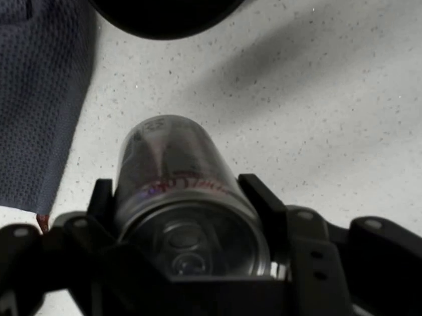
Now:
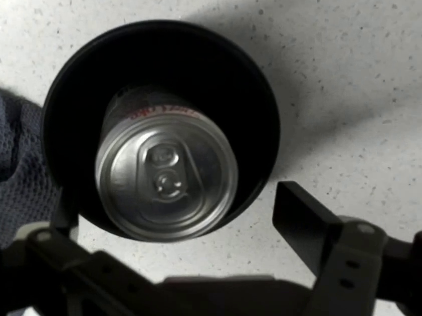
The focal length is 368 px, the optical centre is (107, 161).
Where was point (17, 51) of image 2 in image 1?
out of view
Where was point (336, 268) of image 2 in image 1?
on the gripper
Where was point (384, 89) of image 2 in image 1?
out of view
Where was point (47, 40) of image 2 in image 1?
out of view
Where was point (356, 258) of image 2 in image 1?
on the gripper
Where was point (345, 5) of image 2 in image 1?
out of view
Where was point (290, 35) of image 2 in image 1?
out of view
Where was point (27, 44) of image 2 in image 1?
out of view
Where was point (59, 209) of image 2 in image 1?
on the gripper
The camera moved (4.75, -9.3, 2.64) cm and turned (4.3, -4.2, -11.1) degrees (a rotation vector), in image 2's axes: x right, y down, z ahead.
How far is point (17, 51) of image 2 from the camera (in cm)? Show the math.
Match in image 1: out of view, so can't triangulate
Depth by eye ≈ 23.1 cm
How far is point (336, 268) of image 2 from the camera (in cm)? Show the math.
Match in image 1: it moves with the camera, so can't triangulate
Depth by eye ≈ 9.2 cm
